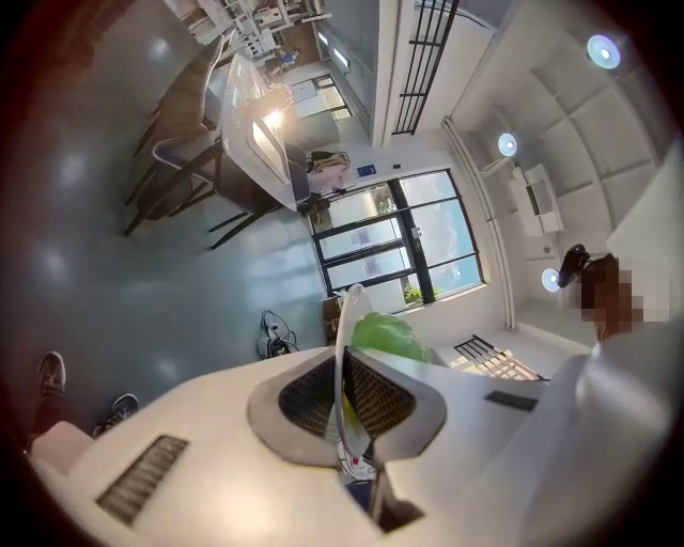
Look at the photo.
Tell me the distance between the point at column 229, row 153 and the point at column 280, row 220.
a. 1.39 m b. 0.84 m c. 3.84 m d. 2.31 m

d

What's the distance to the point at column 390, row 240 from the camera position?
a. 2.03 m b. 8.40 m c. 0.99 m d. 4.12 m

d

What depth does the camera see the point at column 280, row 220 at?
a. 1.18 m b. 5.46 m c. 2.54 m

c

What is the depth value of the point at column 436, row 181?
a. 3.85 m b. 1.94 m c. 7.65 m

a

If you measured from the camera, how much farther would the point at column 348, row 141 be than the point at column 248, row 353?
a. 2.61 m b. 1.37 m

a

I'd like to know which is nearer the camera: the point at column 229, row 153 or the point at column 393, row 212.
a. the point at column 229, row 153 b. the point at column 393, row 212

a

